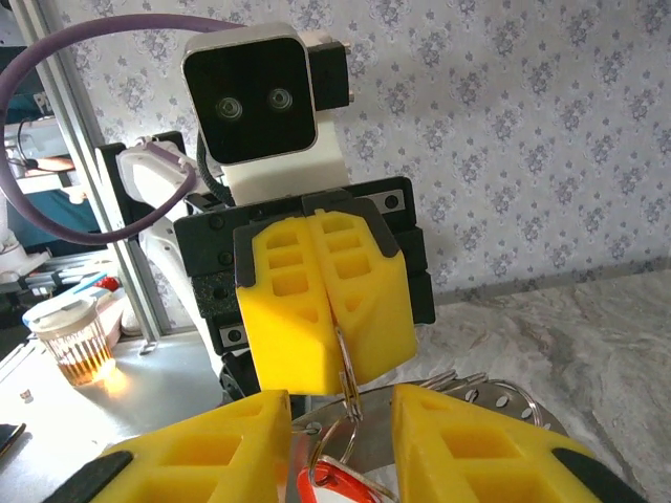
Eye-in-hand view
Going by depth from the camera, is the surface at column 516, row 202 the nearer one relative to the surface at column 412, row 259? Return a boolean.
False
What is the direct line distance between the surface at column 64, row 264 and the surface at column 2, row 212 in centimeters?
19.4 cm
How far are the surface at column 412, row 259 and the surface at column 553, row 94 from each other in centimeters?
63.2 cm
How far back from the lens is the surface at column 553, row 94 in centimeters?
66.0 cm
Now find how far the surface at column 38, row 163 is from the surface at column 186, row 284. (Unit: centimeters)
55.6 cm
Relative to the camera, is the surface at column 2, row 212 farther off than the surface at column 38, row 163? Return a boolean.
True
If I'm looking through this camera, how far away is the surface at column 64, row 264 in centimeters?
114.2 cm
